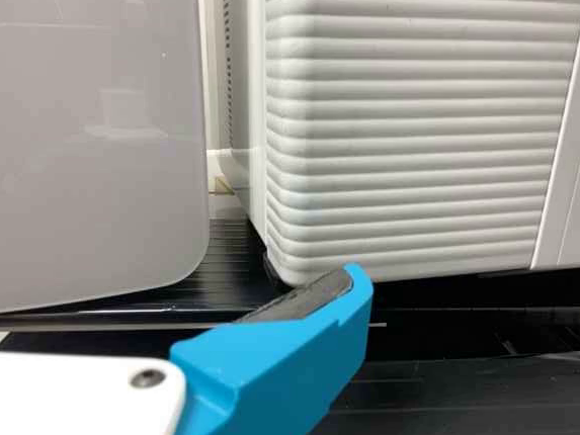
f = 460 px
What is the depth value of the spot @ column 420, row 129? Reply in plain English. Roughly 0.195 m from the viewpoint.
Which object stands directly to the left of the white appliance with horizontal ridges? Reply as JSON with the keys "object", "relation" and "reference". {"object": "grey panel with a rounded corner", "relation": "left of", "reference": "white ridged appliance"}
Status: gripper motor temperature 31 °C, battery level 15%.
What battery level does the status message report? The status message reports a battery level of 15%.
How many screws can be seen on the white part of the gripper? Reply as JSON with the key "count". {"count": 1}
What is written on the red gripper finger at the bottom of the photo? The gripper finger is blue, not red, and no writing can be seen on it.
